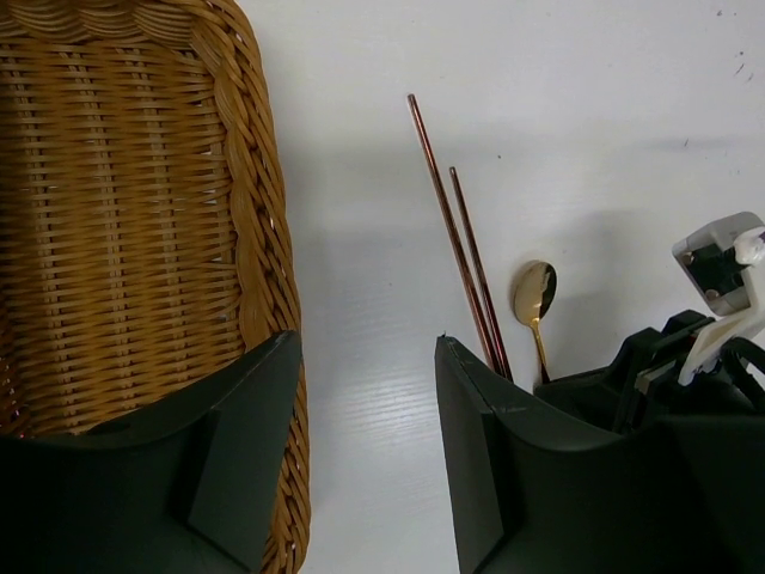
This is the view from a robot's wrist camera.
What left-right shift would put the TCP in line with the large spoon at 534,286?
right: 10.9 centimeters

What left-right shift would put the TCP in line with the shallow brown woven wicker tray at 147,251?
left: 11.5 centimeters

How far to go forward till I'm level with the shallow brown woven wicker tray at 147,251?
8.5 centimeters

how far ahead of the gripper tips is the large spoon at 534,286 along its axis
12.5 centimeters

